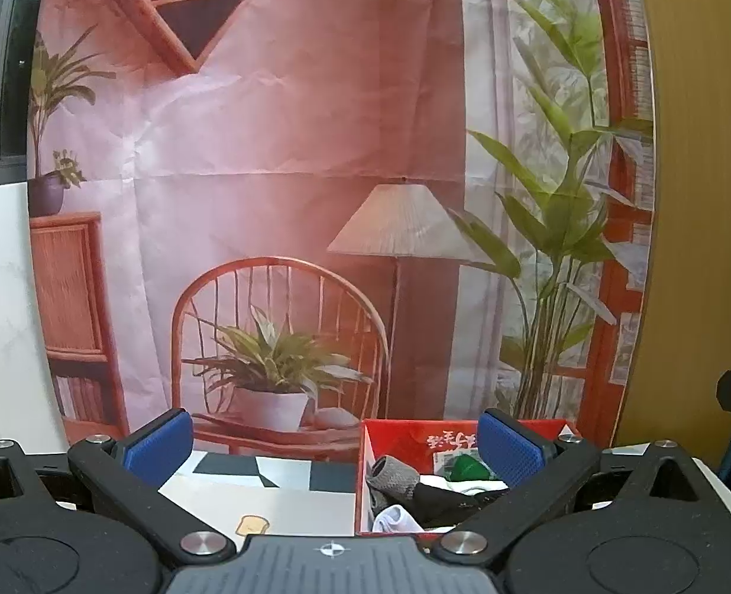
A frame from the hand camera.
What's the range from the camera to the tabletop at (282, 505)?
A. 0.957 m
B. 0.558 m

B.

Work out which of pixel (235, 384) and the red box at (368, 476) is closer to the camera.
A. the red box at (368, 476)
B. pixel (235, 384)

A.

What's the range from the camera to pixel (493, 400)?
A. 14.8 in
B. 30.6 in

B.

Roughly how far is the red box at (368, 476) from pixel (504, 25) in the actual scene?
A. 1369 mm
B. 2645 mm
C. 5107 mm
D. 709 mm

D.

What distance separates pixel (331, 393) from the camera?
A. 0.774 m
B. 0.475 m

A.

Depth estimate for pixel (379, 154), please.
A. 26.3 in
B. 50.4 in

A.

